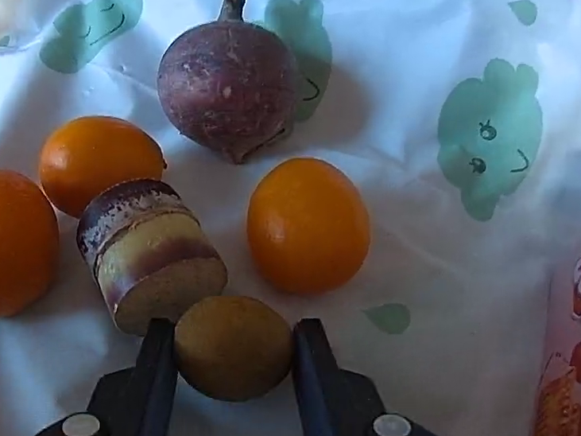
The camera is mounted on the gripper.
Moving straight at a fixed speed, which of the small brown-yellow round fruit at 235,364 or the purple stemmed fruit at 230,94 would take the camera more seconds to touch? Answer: The purple stemmed fruit
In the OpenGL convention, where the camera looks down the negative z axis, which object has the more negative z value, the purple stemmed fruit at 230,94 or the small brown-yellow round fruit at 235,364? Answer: The purple stemmed fruit
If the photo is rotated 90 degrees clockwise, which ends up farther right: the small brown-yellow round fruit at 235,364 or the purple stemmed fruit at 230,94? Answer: The purple stemmed fruit
